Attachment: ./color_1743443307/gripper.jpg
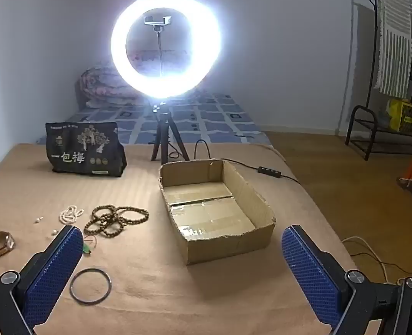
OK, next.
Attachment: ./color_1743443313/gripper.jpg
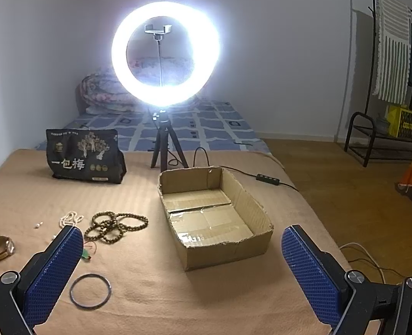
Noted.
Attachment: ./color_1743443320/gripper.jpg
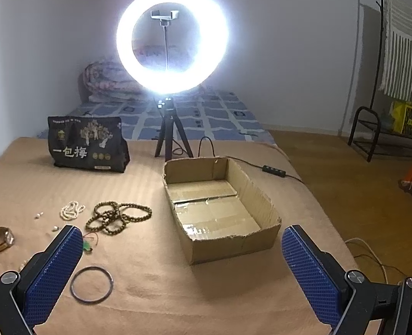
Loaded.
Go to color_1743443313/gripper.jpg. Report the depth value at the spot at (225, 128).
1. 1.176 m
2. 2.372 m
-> 1
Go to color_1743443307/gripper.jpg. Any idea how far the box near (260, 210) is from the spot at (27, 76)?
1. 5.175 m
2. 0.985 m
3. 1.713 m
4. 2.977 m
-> 2
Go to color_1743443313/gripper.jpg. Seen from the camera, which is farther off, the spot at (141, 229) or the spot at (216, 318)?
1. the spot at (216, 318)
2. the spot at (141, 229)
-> 2
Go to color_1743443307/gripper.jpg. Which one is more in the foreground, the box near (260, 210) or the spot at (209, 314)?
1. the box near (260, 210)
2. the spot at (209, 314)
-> 2
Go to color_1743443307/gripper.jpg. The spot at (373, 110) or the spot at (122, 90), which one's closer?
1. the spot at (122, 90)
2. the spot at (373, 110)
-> 1
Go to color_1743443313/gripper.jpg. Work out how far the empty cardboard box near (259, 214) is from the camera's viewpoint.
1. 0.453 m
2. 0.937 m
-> 1
